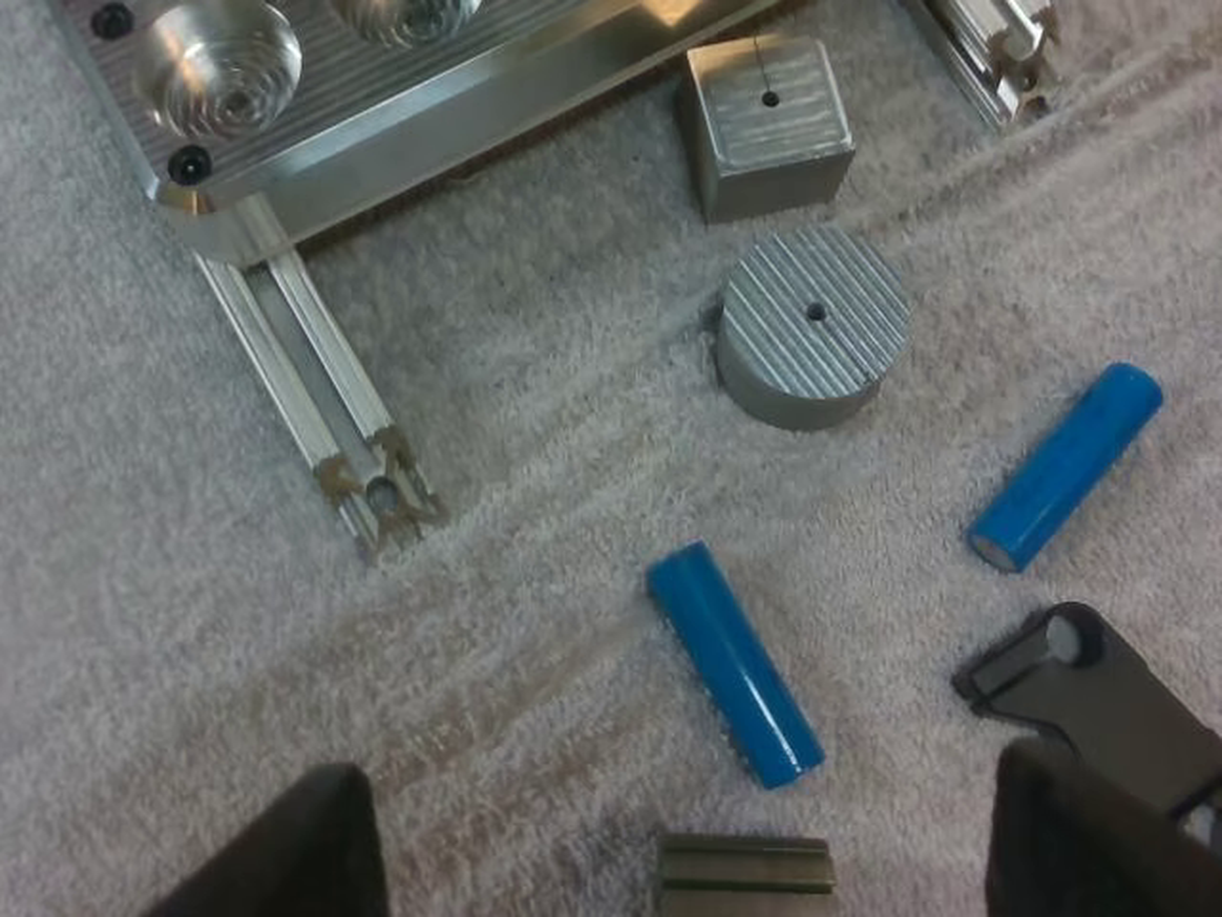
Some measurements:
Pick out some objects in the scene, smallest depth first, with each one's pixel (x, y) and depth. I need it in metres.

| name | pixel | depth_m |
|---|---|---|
| black plastic part | [316, 851] | 0.086 |
| black plastic part | [1068, 841] | 0.086 |
| black plastic part | [191, 165] | 0.282 |
| grooved metal block | [256, 127] | 0.286 |
| blue cylinder | [762, 715] | 0.295 |
| black plastic part | [1106, 705] | 0.302 |
| round metal cylinder | [814, 323] | 0.308 |
| blue cylinder | [1062, 472] | 0.314 |
| grooved metal block | [764, 123] | 0.321 |

